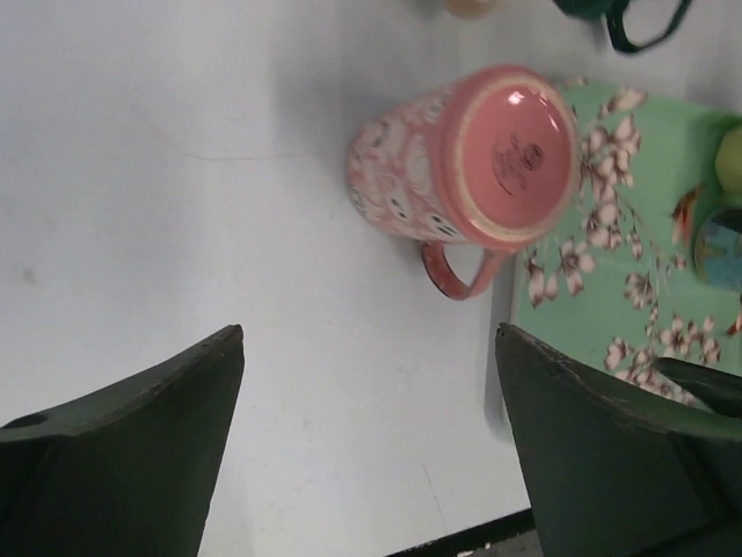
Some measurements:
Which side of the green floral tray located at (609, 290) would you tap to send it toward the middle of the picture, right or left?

right

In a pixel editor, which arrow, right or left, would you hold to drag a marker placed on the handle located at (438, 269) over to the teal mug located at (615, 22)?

right

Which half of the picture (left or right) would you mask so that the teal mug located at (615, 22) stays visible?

left

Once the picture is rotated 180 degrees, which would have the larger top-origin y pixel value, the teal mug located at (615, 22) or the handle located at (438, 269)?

the teal mug

